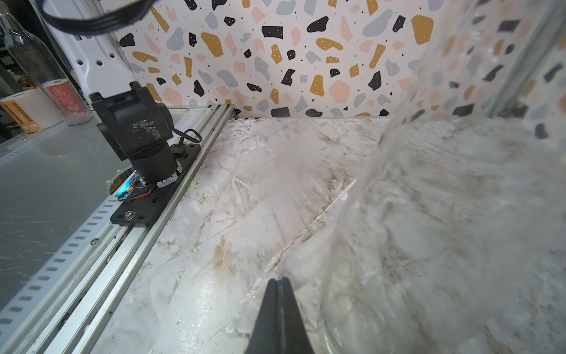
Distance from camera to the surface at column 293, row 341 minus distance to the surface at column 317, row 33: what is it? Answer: about -41.5 centimetres
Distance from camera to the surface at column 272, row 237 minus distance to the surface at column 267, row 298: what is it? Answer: about 19.5 centimetres
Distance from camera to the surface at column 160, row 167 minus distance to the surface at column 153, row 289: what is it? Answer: about 9.7 centimetres
